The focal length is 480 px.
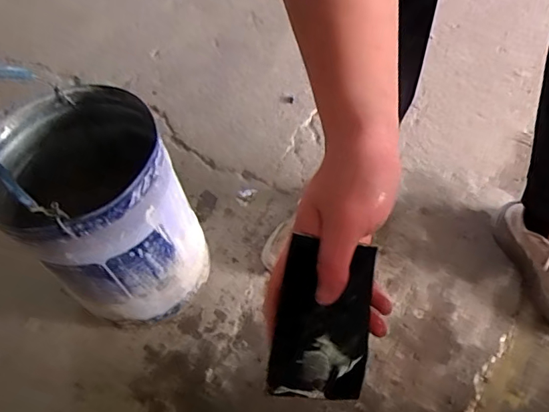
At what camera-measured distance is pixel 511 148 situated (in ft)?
3.579

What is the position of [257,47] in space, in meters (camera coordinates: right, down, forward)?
(-0.045, -0.425, 1.358)

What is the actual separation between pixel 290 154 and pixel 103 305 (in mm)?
537

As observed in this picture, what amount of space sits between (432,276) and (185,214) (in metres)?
0.493

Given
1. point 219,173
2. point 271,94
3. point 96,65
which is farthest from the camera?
point 96,65

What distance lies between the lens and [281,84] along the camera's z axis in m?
1.256

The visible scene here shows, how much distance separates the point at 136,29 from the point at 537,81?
113.8cm

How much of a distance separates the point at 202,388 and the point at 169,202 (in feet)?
1.099

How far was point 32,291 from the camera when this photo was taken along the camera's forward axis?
51.00 inches

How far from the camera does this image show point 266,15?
1.446 metres

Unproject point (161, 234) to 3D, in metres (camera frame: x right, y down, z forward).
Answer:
(-0.176, 0.047, 0.753)

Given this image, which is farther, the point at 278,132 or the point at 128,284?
the point at 278,132

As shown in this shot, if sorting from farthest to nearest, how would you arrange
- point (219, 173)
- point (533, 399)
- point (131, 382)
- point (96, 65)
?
point (96, 65), point (219, 173), point (131, 382), point (533, 399)

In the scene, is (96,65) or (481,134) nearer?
(481,134)

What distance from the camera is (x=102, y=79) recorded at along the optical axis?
1.362m

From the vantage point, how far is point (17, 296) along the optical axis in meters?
1.247

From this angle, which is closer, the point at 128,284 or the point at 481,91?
the point at 128,284

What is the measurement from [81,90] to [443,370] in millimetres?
769

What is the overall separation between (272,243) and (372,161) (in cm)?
62.3

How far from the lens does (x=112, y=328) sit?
90.2cm

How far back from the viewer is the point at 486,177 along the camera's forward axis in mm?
1042

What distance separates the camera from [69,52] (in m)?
1.500

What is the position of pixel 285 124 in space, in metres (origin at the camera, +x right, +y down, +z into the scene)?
(0.027, -0.194, 1.188)
